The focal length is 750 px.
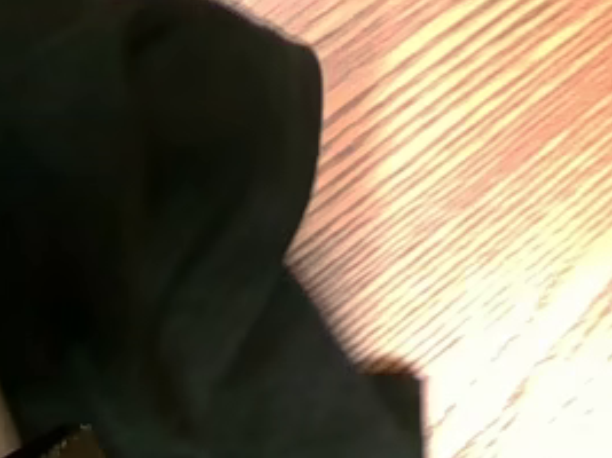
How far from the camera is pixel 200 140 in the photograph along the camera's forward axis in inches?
6.81

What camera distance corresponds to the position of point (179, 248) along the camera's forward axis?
0.18 metres

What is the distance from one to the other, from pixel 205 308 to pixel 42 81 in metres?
0.06

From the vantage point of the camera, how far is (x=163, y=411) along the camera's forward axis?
0.610 ft

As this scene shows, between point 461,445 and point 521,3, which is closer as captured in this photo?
point 521,3

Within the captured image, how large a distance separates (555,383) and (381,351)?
5.3 centimetres

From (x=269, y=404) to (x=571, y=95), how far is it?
112mm

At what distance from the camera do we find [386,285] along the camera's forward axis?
19.4 cm

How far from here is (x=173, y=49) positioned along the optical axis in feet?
0.56

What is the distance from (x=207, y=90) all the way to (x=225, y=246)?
36mm

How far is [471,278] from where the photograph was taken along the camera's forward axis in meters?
0.20

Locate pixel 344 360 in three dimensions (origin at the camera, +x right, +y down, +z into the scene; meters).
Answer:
(0.011, 0.034, 0.195)

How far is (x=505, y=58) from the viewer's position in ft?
0.60

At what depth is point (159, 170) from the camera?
17.3 centimetres

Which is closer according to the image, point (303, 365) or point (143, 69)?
point (143, 69)

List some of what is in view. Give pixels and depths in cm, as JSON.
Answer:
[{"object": "black shirt", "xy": [95, 225], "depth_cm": 17.1}]

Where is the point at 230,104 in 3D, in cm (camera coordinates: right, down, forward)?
(-1.7, -2.9, 17.2)

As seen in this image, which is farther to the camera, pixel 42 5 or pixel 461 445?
pixel 461 445
